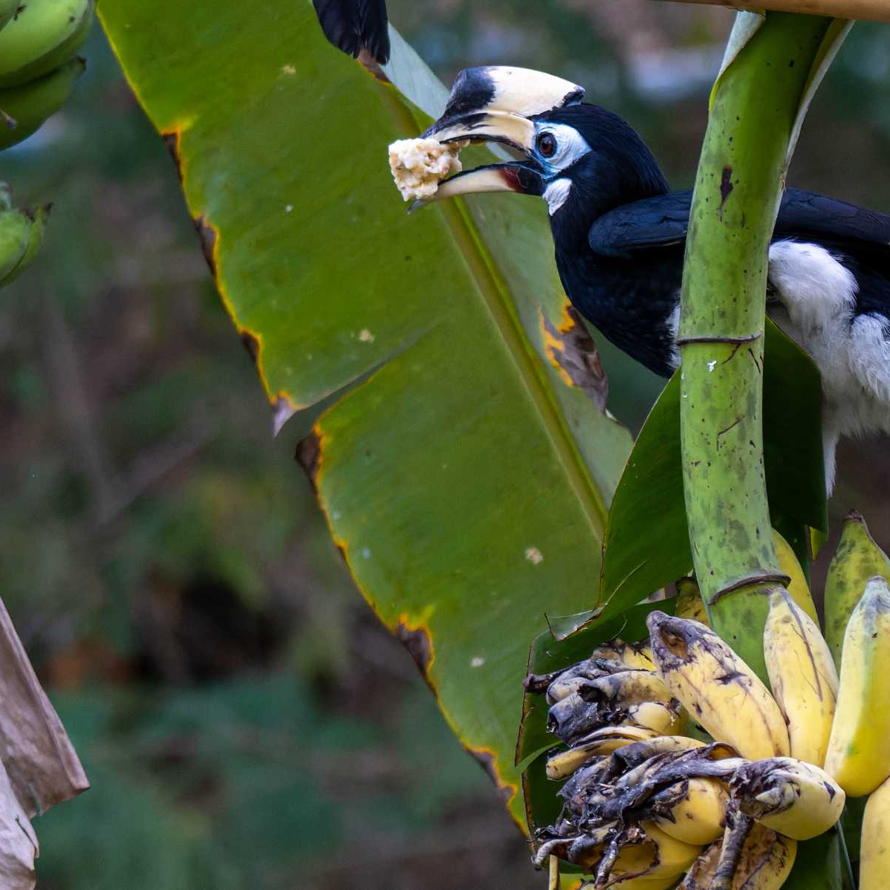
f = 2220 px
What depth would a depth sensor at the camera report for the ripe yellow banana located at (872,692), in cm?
99
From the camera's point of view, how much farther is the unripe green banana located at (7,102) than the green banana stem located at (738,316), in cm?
33
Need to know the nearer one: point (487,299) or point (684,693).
point (684,693)
